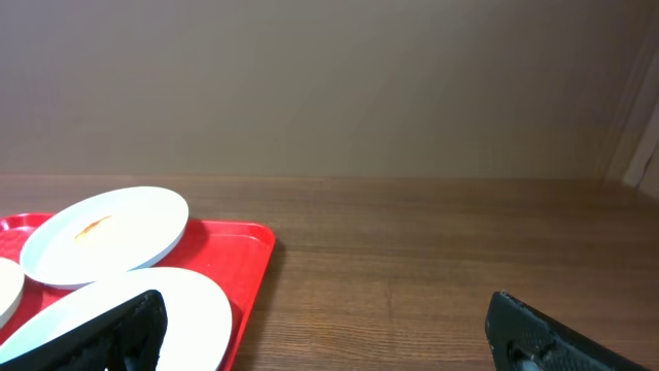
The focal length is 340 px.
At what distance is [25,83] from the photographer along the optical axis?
22.33 inches

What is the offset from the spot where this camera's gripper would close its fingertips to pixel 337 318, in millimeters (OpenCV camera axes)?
(11, 96, 229)

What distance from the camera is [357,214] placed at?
500 millimetres

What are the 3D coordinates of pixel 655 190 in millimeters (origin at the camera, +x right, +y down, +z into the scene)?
(549, 10, 553)

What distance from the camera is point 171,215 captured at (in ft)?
1.473

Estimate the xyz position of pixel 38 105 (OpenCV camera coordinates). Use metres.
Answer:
(-0.508, -0.138, 0.583)

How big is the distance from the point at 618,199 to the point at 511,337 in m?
0.630

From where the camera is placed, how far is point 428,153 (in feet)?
1.926

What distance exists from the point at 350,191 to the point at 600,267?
346 millimetres

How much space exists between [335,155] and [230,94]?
8.12 inches

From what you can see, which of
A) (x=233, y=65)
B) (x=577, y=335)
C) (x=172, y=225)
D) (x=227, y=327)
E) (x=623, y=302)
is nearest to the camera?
(x=577, y=335)

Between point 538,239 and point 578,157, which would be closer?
point 538,239

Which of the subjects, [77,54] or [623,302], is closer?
[623,302]

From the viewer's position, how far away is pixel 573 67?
20.18 inches

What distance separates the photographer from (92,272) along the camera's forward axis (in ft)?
1.218

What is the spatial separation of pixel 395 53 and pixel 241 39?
0.792 ft

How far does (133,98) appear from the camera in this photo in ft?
1.867

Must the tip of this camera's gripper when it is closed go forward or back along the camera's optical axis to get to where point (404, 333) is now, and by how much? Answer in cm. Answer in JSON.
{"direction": "forward", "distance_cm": 21.2}

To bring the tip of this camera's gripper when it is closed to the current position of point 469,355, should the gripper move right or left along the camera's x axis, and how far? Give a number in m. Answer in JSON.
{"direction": "right", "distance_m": 0.124}

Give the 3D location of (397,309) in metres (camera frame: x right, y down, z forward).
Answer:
(0.071, 0.125, 0.333)

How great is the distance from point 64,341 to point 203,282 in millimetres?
288

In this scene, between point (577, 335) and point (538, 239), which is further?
point (538, 239)

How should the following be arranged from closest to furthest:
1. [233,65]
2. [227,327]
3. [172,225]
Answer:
1. [227,327]
2. [172,225]
3. [233,65]

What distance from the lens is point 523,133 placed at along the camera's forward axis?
0.563 m

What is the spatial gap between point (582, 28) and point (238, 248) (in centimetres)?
58.2

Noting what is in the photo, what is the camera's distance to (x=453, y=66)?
522mm

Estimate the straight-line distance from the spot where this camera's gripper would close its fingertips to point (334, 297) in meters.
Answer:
0.268
